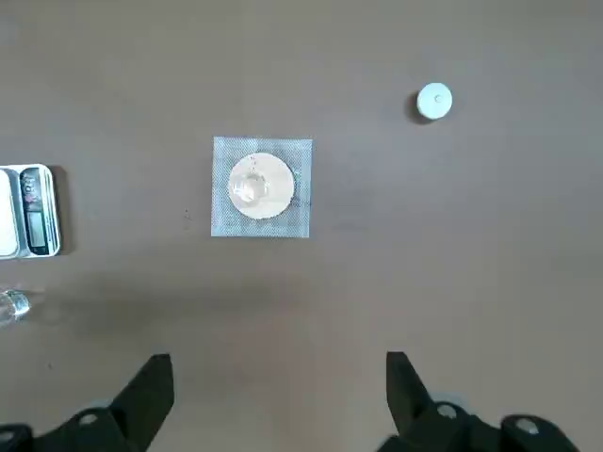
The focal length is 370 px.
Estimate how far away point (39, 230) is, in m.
0.579
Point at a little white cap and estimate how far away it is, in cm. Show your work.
Pixel: (434, 99)
Endpoints: (434, 83), (434, 119)
Span in pixels = 119 - 83 = 36 px
Real span ≈ 5.2 cm
Distance from the camera = focal length × real span / span in pixels = 370 × 5.2 / 36 = 53.4 cm
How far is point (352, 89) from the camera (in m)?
0.572
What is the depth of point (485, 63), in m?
0.564
